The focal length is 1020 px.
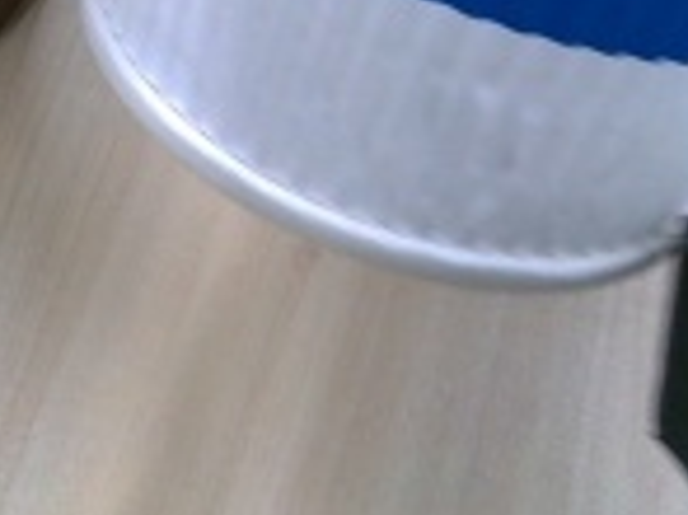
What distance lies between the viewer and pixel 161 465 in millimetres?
189

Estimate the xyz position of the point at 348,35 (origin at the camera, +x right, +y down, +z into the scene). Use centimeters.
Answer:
(0.0, -1.8, 8.3)

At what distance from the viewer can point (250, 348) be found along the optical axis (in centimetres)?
19.9

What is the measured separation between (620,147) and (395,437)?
0.122 meters

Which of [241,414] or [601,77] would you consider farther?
[241,414]

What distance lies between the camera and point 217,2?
3.38 inches

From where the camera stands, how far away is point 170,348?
0.641ft

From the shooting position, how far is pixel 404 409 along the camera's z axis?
20.3cm

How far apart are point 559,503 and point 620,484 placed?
0.013m

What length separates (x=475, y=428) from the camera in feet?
0.674

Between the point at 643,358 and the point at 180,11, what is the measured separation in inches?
6.10

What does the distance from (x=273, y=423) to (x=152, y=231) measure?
0.045 meters

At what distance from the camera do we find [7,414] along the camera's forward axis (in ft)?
0.608

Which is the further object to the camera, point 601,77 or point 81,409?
point 81,409

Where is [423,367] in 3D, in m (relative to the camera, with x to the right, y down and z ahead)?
(0.015, 0.022, 0.206)

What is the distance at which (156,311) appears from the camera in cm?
19.7

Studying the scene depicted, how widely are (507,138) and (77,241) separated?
0.418ft

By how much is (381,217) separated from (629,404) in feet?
0.447

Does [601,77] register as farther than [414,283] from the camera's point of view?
No

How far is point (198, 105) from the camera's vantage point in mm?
91

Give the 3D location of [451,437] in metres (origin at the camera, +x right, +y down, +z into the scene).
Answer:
(0.020, 0.035, 0.204)

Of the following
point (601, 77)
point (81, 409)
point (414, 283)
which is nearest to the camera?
point (601, 77)

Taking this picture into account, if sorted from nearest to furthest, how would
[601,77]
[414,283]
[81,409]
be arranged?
[601,77], [81,409], [414,283]
